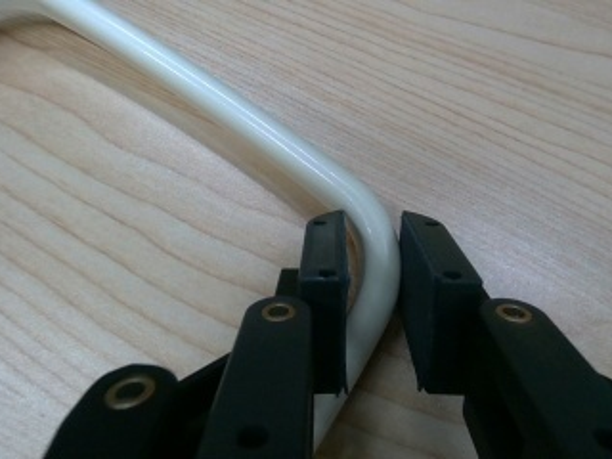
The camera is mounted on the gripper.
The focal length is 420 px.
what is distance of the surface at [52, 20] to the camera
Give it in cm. Roughly 14.4 cm from the viewpoint.
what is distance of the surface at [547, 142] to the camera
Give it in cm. Roughly 12.6 cm from the viewpoint.
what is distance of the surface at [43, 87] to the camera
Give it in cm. Roughly 13.5 cm from the viewpoint.
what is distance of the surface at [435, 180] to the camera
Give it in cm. Roughly 12.2 cm from the viewpoint.
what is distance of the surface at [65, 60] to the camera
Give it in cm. Roughly 13.8 cm from the viewpoint.
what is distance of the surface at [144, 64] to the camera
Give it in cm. Roughly 11.3 cm from the viewpoint.
